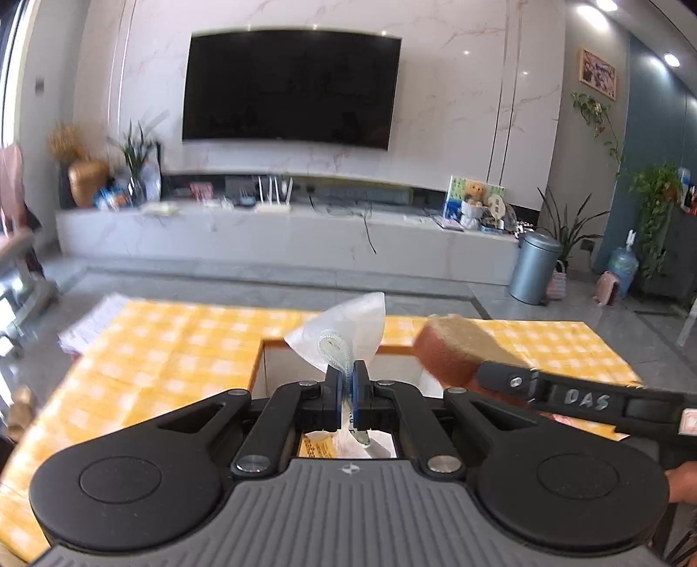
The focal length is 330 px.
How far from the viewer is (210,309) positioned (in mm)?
596

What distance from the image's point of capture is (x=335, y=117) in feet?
4.992

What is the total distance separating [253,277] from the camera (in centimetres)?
158.9

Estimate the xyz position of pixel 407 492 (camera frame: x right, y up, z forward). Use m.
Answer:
(0.011, -0.039, 0.054)

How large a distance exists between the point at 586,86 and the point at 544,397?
2512 mm

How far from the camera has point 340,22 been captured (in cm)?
133.6

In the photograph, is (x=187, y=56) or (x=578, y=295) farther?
(x=578, y=295)

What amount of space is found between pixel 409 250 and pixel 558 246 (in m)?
0.847

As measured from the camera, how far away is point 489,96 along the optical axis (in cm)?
153.9

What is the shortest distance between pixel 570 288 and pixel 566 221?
479 mm

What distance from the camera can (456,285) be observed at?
1.751 m

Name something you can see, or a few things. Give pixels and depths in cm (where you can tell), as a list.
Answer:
- open cardboard box (279, 367): 38.2 cm
- yellow checked tablecloth (166, 349): 47.1 cm
- clear plastic bag (344, 334)

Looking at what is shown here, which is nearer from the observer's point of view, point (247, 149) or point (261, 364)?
point (261, 364)

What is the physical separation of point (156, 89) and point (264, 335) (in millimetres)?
1853

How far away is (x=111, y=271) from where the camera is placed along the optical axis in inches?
58.09

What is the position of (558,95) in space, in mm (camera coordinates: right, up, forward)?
(1351, 1267, 1498)

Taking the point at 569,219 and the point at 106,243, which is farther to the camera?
the point at 569,219

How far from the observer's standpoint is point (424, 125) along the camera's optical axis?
1.632 meters
